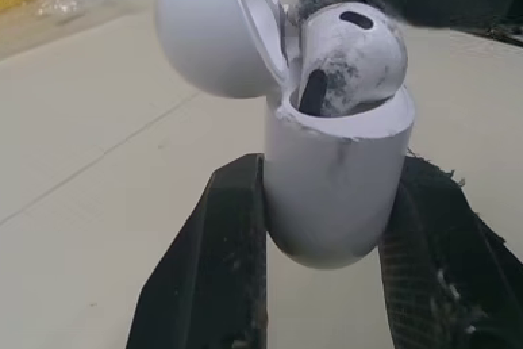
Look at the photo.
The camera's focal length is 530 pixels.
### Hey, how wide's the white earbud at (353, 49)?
15 mm

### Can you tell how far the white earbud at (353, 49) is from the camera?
67 mm

